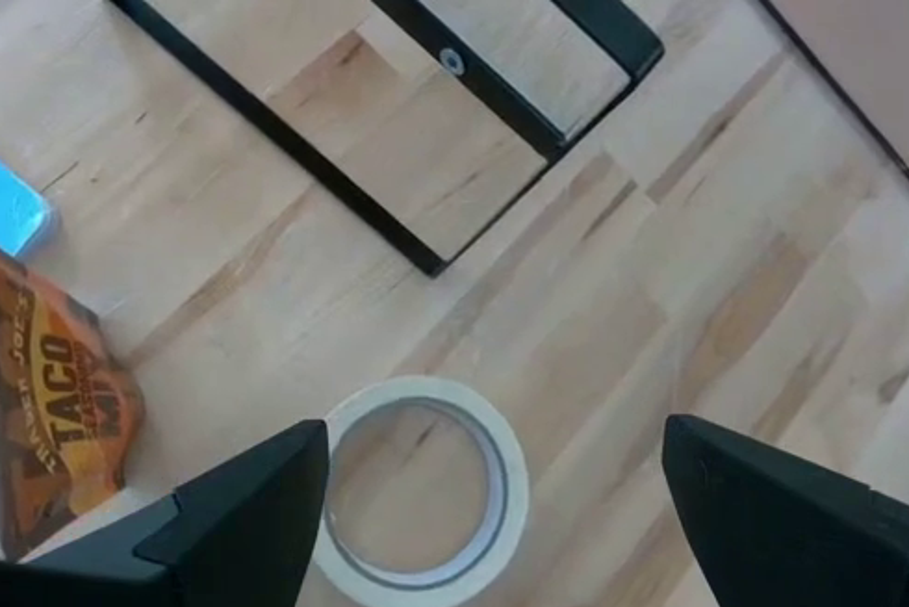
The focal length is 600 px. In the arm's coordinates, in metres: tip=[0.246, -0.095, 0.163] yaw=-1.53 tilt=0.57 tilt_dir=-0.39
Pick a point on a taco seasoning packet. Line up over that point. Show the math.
Taco seasoning packet: pixel (47, 401)
Going straight down, the gripper lands at: (359, 440)
Gap right in the picture ~ -0.101 m
Gap up in the picture ~ 0.011 m
Picture right, in the arm's axes = (cos(yaw), sin(yaw)) = (cos(-1.53), sin(-1.53)) = (0.041, -0.999)
Picture up, in the arm's axes = (-sin(yaw), cos(yaw)) = (0.999, 0.041)
Move = gap right * picture right + gap up * picture up = -0.101 * (0.041, -0.999) + 0.011 * (0.999, 0.041) = (0.007, 0.101) m
Goal = tip + move = (0.246, -0.095) + (0.007, 0.101) = (0.253, 0.006) m
Distance to move = sqrt(0.007**2 + 0.101**2) = 0.101 m
Lined up before moving (within 0.02 m)? 0.101 >= 0.02, so no
